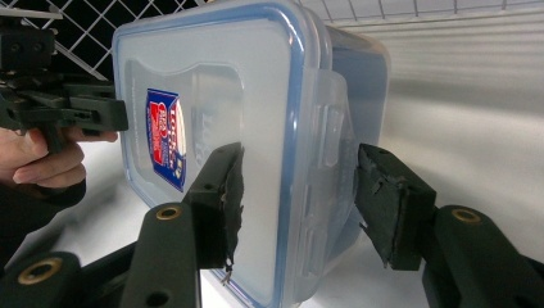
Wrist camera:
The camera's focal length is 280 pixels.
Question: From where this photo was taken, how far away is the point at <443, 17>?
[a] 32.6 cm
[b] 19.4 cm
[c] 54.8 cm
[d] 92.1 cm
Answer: b

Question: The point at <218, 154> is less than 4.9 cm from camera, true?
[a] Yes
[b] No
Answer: b

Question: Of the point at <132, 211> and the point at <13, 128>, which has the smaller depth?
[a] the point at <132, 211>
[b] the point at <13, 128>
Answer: b

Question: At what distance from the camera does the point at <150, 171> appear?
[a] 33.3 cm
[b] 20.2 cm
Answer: b

